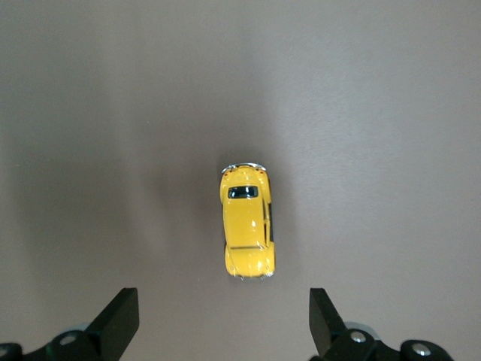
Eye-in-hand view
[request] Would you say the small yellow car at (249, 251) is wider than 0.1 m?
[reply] no
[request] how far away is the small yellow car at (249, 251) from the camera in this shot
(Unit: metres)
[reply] About 0.255 m.
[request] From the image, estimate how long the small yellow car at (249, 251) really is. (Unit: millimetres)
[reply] Somewhere around 104 mm.
